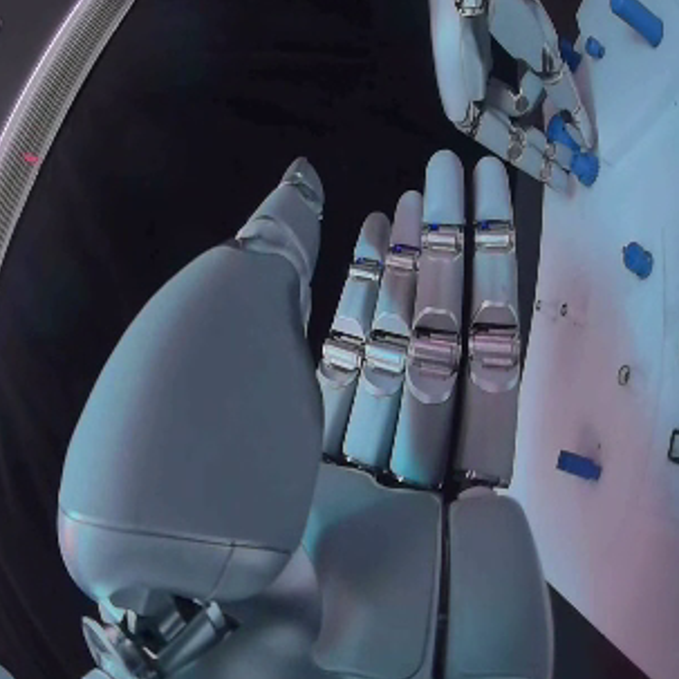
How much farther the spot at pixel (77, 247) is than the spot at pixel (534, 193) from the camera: 35 centimetres.
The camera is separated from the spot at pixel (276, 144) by 64 centimetres.
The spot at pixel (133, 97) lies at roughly 67 centimetres from the camera.
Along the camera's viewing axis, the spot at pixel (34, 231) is 66 centimetres out.
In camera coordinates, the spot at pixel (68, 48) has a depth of 60 centimetres.
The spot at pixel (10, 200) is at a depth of 61 centimetres.
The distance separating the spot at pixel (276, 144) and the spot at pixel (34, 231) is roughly 89 centimetres.
